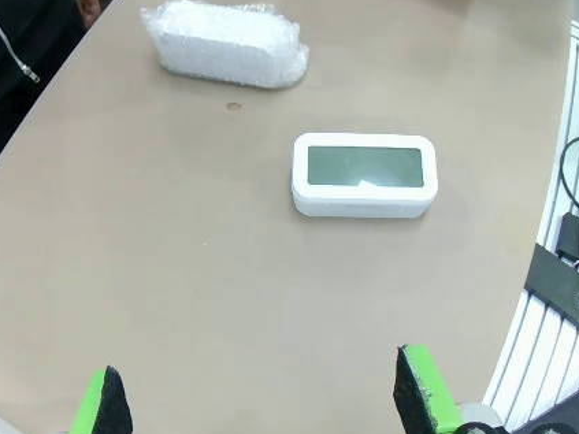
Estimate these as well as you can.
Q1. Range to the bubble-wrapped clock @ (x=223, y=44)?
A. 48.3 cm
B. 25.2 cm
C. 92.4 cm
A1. A. 48.3 cm

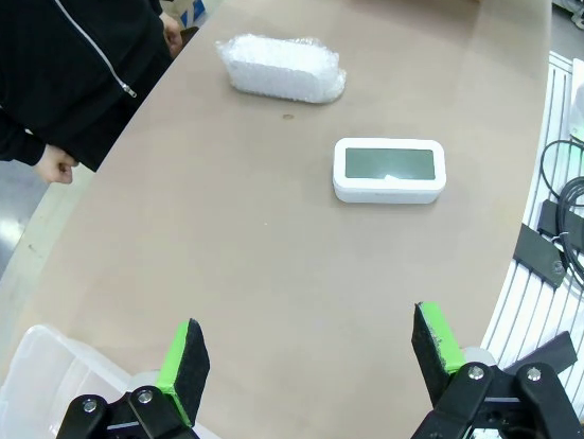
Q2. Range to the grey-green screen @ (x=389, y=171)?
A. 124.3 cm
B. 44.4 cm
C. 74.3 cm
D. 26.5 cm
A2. B. 44.4 cm

